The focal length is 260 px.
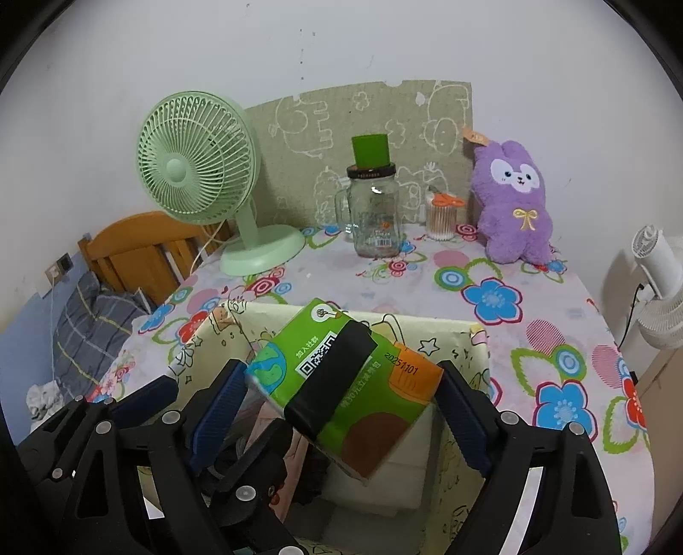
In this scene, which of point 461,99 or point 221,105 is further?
point 461,99

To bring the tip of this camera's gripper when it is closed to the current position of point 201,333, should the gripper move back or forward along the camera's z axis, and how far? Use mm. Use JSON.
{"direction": "forward", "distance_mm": 44}

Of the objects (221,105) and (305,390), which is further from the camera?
(221,105)

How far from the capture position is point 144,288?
787mm

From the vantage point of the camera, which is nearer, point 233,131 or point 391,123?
point 233,131

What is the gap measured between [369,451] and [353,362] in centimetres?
3.6

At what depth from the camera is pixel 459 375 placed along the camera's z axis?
0.094m

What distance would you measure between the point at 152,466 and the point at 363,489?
0.434 feet

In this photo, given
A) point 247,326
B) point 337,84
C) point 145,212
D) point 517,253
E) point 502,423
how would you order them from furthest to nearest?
1. point 145,212
2. point 337,84
3. point 517,253
4. point 247,326
5. point 502,423

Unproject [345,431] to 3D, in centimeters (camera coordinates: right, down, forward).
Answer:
(0.2, 5.1, 8.6)

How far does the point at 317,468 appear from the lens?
14.3 cm

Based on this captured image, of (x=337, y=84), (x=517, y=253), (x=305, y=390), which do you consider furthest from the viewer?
(x=337, y=84)

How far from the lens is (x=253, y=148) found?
286 millimetres

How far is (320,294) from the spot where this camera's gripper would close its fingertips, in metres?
0.227

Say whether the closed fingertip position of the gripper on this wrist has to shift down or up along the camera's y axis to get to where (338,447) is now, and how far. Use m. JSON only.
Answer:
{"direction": "down", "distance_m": 0.019}

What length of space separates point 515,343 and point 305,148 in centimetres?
46.8

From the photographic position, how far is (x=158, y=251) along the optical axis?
66.8cm

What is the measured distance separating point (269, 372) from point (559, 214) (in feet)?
1.959

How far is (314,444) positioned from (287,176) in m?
0.506

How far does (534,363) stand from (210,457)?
274 millimetres

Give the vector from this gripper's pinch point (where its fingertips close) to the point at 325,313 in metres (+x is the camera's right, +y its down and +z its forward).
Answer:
(-0.008, -0.027, -0.007)

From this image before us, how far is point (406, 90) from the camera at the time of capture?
342mm

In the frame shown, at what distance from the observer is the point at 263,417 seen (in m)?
0.155

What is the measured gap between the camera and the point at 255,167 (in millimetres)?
307

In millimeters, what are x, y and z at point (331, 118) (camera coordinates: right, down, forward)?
(-15, -315, 403)

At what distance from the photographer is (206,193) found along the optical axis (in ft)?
1.000

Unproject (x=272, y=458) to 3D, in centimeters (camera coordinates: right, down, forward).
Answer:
(-2.7, 6.6, 8.7)
